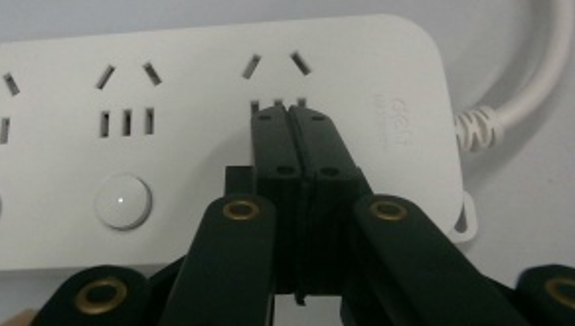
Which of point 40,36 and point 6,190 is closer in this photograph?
point 6,190

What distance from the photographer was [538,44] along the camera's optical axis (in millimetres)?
159

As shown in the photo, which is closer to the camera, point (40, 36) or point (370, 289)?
point (370, 289)

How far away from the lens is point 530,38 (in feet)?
0.523

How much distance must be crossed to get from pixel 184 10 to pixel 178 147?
0.235 ft

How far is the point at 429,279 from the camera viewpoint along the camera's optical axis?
0.205 ft

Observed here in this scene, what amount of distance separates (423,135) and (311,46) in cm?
4.1

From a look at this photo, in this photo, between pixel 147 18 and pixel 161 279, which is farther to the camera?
pixel 147 18

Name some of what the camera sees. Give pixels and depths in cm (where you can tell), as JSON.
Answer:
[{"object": "power strip", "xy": [85, 66], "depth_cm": 12.5}, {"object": "cord", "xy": [558, 34]}]

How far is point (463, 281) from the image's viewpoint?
0.062 m

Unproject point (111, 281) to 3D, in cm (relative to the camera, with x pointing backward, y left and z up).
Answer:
(-6.2, 2.6, -1.8)

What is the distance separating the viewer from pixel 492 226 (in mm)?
142

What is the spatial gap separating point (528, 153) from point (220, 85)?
0.343ft

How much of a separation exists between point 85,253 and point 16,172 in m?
0.032

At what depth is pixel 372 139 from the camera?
118mm

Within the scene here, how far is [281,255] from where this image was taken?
0.277ft

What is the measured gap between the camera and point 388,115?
0.120 metres

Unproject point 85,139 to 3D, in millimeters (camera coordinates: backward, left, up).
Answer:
(-118, 58, 7)
